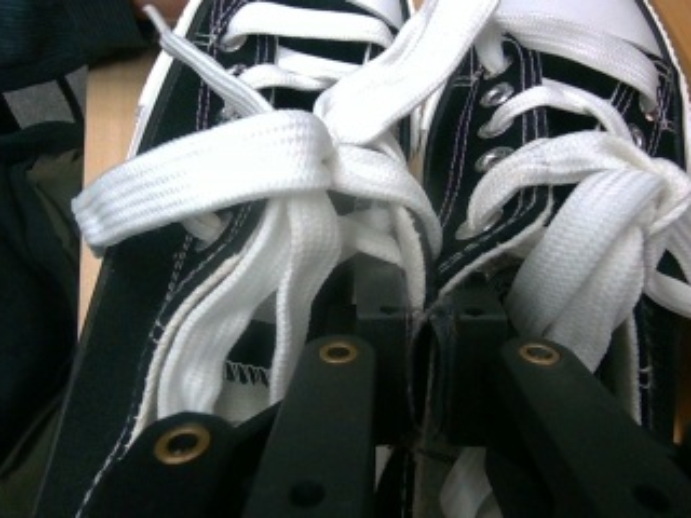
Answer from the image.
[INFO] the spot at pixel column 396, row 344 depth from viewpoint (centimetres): 7.7
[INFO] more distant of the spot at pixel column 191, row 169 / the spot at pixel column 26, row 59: spot at pixel column 26, row 59
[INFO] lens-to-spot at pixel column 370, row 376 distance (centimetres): 6.6
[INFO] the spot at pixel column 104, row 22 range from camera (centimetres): 35.2
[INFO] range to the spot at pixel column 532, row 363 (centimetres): 6.7
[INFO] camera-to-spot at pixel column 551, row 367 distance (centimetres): 6.7
